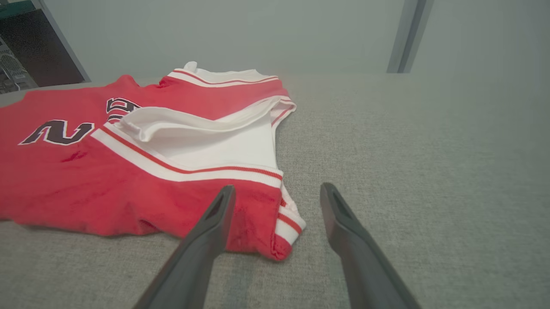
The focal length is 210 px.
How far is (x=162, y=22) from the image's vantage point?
1.803 ft

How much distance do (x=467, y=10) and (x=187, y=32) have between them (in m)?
0.691

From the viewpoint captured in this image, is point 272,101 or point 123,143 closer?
point 123,143

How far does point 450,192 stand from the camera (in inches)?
5.63

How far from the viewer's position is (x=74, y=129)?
0.711 feet

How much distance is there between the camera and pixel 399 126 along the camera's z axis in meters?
0.198

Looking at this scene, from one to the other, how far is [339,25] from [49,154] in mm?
610

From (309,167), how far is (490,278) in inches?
4.75

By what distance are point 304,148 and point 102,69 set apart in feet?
2.643

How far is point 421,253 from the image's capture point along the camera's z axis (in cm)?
11.6

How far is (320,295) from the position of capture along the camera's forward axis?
0.103 metres

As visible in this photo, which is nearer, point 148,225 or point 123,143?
point 148,225

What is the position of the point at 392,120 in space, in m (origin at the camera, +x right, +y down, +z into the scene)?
(0.116, -0.050, 0.206)

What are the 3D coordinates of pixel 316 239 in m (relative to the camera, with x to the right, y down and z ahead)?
(0.024, 0.039, 0.122)

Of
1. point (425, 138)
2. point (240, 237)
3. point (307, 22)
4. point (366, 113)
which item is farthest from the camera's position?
point (307, 22)

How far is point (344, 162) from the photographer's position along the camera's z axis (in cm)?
16.5

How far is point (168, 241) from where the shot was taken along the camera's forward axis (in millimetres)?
127

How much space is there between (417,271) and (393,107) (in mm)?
175

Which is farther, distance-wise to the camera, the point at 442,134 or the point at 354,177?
the point at 442,134

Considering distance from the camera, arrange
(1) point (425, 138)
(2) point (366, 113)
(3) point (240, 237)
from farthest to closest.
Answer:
(2) point (366, 113)
(1) point (425, 138)
(3) point (240, 237)

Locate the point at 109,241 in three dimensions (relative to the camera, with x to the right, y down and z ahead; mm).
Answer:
(-102, 43, 128)

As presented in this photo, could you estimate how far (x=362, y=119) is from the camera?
0.684 feet

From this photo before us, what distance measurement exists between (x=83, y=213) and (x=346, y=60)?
638 millimetres
